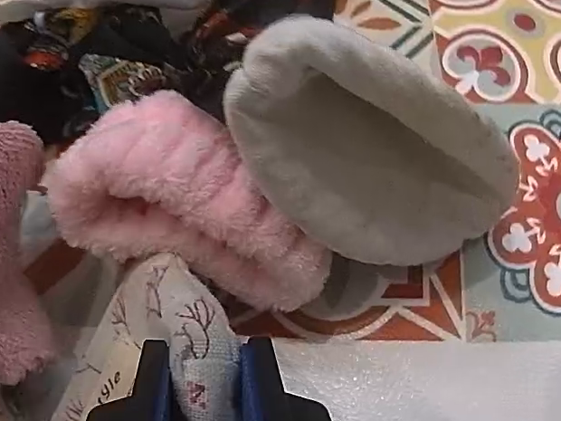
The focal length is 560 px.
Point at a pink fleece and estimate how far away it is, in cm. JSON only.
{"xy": [188, 202], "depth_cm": 15.2}
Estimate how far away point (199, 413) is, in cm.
10.8
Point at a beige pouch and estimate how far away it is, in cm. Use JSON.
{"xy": [188, 338], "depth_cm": 11.8}
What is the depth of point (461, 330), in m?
0.16
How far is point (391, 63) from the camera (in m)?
0.11
